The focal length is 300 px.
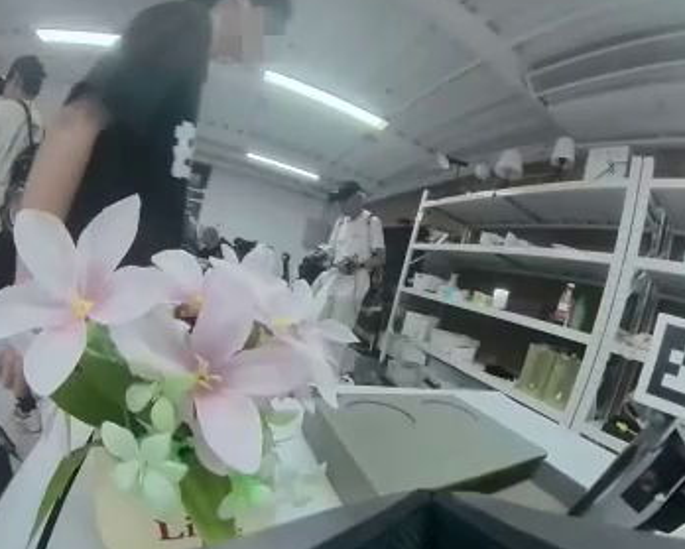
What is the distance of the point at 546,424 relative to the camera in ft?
1.537

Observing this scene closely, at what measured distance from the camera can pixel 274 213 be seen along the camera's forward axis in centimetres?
626.1

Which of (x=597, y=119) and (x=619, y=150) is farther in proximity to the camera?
(x=597, y=119)

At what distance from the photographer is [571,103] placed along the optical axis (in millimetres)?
1611

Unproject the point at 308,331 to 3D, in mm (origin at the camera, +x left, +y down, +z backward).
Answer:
(19, 31, -164)

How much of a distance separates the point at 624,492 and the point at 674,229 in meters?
2.132

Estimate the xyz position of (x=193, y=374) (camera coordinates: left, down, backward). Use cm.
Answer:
(5.5, 3.3, -10.3)

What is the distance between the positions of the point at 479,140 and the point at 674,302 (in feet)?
8.780

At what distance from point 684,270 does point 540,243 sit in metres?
1.422

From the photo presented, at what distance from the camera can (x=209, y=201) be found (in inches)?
230.38

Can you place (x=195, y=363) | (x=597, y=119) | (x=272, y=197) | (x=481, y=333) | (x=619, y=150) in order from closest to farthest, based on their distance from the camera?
(x=195, y=363) → (x=619, y=150) → (x=597, y=119) → (x=481, y=333) → (x=272, y=197)

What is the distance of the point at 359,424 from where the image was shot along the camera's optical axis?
0.889ft

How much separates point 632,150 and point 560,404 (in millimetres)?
1979

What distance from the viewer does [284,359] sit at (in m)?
0.118

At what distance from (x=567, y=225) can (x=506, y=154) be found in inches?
28.17

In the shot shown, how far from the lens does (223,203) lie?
593.3 centimetres

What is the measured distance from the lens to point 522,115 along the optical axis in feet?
7.857

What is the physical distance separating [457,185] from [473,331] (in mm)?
1859

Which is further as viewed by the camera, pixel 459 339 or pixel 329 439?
pixel 459 339

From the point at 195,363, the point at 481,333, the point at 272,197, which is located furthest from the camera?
the point at 272,197

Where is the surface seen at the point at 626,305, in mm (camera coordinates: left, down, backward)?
(-1717, 97, -1305)

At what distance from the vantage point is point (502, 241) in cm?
198.1

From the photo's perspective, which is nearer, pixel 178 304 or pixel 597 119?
pixel 178 304
